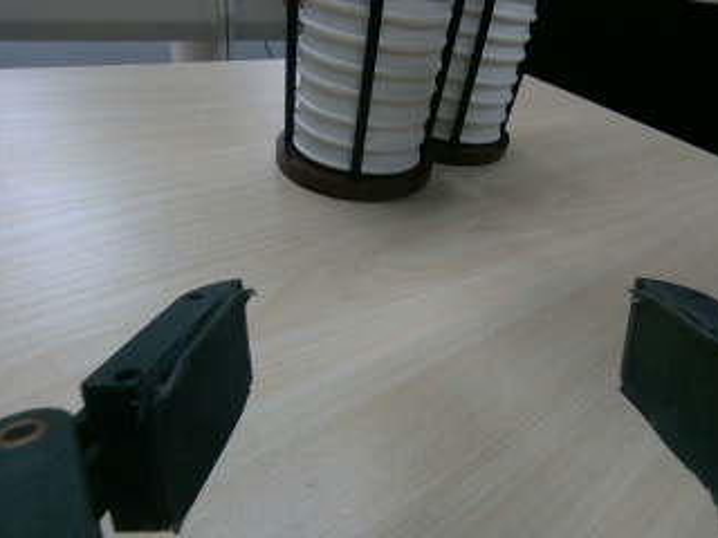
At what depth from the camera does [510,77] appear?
1.117ft

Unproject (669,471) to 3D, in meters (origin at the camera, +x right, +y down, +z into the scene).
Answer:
(0.117, 0.077, 0.173)

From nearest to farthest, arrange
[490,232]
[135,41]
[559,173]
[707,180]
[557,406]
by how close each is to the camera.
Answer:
[557,406] → [490,232] → [559,173] → [707,180] → [135,41]

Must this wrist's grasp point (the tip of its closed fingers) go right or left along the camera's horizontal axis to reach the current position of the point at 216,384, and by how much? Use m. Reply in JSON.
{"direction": "left", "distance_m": 0.043}

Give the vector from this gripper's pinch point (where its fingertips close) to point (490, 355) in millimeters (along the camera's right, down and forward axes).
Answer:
(39, 30, 98)

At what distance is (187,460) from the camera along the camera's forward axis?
7.5 cm

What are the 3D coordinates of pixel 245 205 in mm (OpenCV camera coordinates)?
(-64, -36, 283)

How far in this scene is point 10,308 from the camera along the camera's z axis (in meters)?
0.202

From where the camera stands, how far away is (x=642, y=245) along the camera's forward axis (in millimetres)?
306

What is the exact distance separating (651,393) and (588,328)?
161 millimetres

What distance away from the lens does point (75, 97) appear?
373 mm

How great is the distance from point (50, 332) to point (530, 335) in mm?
201

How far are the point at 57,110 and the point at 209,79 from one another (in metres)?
0.132

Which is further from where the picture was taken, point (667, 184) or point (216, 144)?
point (667, 184)

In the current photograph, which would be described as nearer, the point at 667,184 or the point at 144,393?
the point at 144,393

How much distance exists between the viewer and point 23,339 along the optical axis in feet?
0.625

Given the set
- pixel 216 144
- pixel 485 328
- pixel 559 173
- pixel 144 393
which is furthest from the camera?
pixel 559 173

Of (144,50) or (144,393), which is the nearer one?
(144,393)

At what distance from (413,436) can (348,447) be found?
0.024 m

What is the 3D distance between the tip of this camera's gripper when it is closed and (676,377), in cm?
5.0

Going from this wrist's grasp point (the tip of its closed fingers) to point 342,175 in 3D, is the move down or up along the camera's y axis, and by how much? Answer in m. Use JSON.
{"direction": "up", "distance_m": 0.064}

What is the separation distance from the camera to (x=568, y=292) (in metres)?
0.255

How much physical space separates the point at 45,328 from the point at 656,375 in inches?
8.14

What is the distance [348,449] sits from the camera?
168mm

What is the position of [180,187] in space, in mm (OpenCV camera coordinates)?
(-102, -47, 290)

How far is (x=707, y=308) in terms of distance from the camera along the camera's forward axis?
0.255 feet

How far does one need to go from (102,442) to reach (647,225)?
0.359 meters
